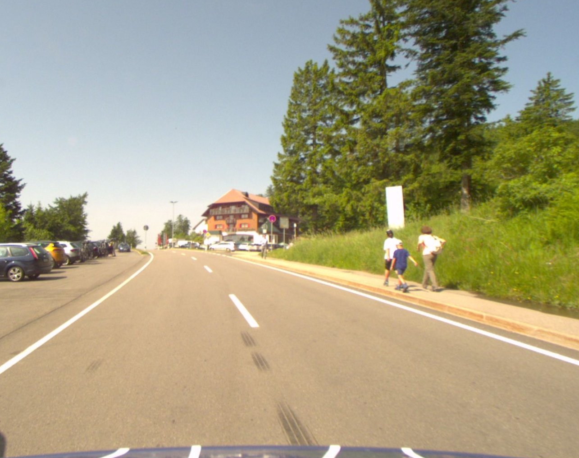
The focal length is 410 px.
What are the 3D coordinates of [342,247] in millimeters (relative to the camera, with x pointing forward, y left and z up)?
(22562, -2453, -965)

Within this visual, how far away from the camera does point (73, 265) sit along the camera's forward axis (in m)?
24.3

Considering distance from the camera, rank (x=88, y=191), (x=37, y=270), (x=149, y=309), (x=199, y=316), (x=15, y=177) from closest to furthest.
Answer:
1. (x=199, y=316)
2. (x=149, y=309)
3. (x=37, y=270)
4. (x=15, y=177)
5. (x=88, y=191)

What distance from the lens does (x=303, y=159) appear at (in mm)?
43503

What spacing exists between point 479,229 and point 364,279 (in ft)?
12.7

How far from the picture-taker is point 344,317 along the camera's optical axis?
8.73 m

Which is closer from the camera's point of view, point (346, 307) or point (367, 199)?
point (346, 307)

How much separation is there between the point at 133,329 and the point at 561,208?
34.4 ft

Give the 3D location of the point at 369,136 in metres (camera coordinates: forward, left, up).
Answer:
(33.65, -5.52, 6.94)

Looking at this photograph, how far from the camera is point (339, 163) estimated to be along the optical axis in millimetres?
34961

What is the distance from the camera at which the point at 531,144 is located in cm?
1397

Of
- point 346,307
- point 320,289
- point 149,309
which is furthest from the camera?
point 320,289

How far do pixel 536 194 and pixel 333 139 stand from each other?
26.0 metres

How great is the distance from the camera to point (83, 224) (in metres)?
58.3

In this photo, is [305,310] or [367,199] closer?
[305,310]

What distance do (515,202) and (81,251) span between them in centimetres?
2312

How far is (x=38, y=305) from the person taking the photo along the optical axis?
9694 mm

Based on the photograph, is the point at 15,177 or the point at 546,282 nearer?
the point at 546,282

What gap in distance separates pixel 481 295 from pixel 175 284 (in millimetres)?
9188

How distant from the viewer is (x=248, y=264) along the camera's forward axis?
83.6 feet

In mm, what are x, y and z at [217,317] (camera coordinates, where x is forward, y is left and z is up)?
(8392, 1554, -1841)

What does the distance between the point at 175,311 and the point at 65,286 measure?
22.7 ft

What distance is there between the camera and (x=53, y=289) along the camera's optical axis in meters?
12.8
